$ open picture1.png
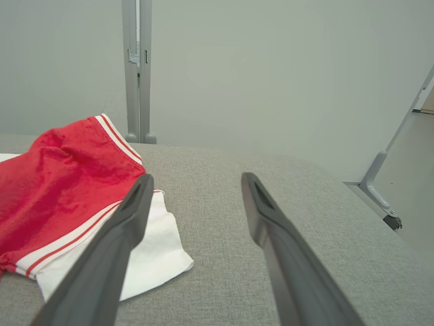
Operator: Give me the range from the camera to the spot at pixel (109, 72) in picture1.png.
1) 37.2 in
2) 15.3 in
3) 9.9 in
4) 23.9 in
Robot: 4) 23.9 in
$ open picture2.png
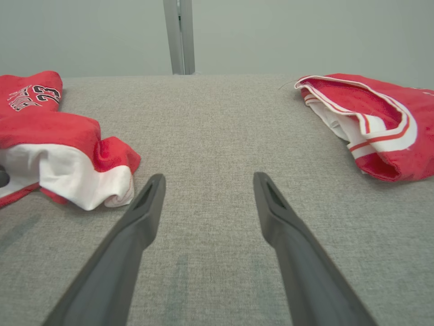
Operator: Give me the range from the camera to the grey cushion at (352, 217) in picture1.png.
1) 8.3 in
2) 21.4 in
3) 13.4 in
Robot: 3) 13.4 in
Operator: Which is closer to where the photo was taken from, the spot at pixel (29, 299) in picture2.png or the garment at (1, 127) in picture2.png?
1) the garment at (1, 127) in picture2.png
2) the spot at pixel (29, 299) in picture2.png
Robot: 2) the spot at pixel (29, 299) in picture2.png
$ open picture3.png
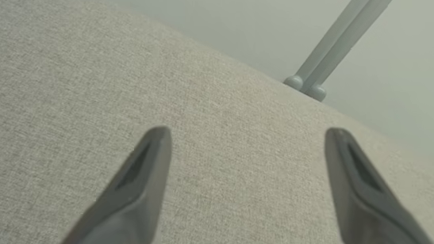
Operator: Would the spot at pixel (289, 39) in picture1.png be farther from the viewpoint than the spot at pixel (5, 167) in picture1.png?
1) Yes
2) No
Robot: 1) Yes
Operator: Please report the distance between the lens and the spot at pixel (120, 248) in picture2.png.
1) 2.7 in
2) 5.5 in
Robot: 1) 2.7 in
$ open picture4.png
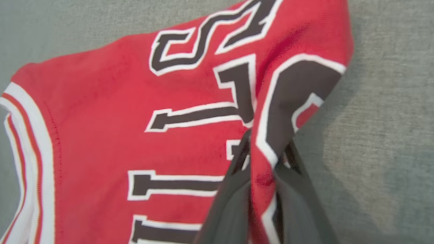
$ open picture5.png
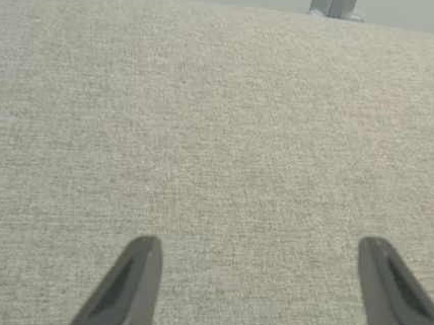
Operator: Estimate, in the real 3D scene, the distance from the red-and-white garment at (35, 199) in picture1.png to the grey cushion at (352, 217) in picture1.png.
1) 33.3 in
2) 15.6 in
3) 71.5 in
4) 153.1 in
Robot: 2) 15.6 in
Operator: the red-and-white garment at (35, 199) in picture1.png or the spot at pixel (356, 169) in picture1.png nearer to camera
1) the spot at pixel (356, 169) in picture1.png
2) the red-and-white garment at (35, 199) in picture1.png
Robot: 2) the red-and-white garment at (35, 199) in picture1.png
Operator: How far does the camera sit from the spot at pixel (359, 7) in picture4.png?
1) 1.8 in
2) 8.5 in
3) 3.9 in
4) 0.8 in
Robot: 3) 3.9 in
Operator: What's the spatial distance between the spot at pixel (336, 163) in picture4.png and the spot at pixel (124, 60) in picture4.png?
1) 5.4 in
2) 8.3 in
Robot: 1) 5.4 in
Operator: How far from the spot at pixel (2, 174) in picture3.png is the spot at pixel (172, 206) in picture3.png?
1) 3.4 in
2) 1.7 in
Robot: 1) 3.4 in
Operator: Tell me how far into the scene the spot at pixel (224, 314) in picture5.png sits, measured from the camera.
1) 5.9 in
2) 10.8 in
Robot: 1) 5.9 in
